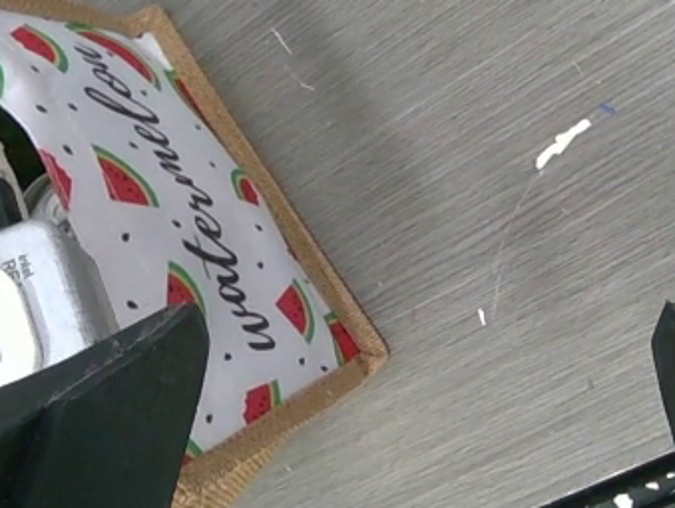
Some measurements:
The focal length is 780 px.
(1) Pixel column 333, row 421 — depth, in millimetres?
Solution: ~415 mm
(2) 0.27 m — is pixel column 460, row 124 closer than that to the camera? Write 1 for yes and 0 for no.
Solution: 0
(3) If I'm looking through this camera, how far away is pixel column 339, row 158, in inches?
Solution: ~15.5 in
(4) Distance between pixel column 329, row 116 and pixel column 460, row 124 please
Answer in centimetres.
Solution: ~6.8 cm
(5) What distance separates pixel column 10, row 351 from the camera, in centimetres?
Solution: ~16.9 cm
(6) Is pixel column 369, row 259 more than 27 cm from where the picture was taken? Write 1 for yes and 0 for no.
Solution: 1
